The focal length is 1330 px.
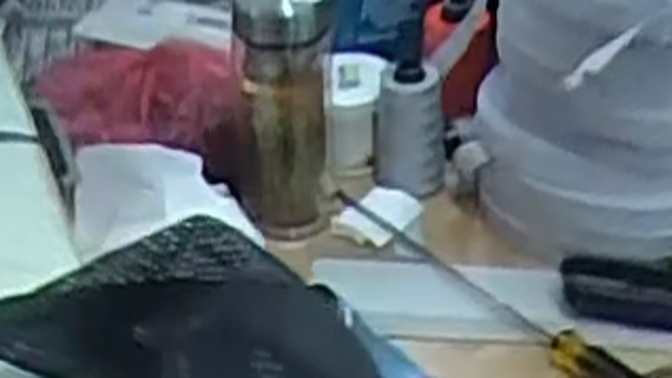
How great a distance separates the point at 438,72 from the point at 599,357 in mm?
379

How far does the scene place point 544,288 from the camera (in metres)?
1.007

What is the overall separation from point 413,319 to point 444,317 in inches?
0.94

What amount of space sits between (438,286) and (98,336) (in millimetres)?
487

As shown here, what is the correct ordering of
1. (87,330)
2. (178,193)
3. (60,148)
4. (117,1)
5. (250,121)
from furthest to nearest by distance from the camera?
(117,1)
(250,121)
(178,193)
(60,148)
(87,330)

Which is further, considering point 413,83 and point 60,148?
point 413,83

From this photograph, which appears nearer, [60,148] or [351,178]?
[60,148]

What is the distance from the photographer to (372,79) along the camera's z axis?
1.264 metres

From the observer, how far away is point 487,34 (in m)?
1.187

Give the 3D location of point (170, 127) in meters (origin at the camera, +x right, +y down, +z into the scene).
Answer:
(-0.145, -0.054, 1.155)

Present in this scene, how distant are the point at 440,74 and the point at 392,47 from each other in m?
0.111

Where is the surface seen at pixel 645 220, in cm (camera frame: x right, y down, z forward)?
(24.7, 2.5, 108.9)

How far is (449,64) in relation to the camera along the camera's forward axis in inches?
49.67

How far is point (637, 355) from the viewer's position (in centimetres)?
98.3

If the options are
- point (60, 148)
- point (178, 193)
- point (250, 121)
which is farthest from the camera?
point (250, 121)

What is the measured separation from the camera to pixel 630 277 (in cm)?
106.1

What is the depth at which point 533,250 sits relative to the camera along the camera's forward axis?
1116 millimetres

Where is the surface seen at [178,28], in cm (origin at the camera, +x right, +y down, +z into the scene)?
(-16.7, -17.1, 140.5)

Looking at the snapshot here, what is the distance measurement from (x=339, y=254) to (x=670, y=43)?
31.0 centimetres

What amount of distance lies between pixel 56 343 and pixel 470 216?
0.711 meters

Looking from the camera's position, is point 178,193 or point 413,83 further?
point 413,83

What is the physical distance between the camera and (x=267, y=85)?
1.124m

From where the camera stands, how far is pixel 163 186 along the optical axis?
39.25 inches
